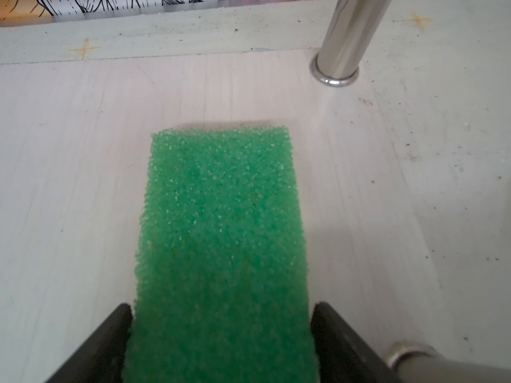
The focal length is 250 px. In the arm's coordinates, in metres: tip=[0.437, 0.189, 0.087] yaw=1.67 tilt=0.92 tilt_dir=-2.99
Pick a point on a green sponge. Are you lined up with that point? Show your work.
Green sponge: pixel (220, 228)
Where the gripper would land if it went straight down: (219, 317)
Error right in the image ≈ 0.001 m
Error up in the image ≈ 0.029 m
Image right, in the arm's axes = (cos(yaw), sin(yaw)) = (cos(1.67), sin(1.67)) = (-0.099, 0.995)
Image up, in the arm's axes = (-sin(yaw), cos(yaw)) = (-0.995, -0.099)
Move = error right × image right + error up × image up = 0.001 × (-0.099, 0.995) + 0.029 × (-0.995, -0.099) = (-0.029, -0.002) m
Target = tip + move = (0.437, 0.189) + (-0.029, -0.002) = (0.408, 0.187) m
Distance to move = √((-0.029)² + (-0.002)²) = 0.029 m
Lined up (within 0.02 m)? 0.029 ≥ 0.02, so no
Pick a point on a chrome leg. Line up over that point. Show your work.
Chrome leg: pixel (353, 20)
Where the gripper would land if it went straight down: (219, 317)
Error right in the image ≈ 0.071 m
Error up in the image ≈ 0.129 m
Image right, in the arm's axes = (cos(yaw), sin(yaw)) = (cos(1.67), sin(1.67)) = (-0.099, 0.995)
Image up, in the arm's axes = (-sin(yaw), cos(yaw)) = (-0.995, -0.099)
Move = error right × image right + error up × image up = 0.071 × (-0.099, 0.995) + 0.129 × (-0.995, -0.099) = (-0.135, 0.058) m
Target = tip + move = (0.437, 0.189) + (-0.135, 0.058) = (0.302, 0.247) m
Distance to move = √((-0.135)² + 0.058²) = 0.147 m
Lined up before the move (within 0.02 m)? 0.147 ≥ 0.02, so no
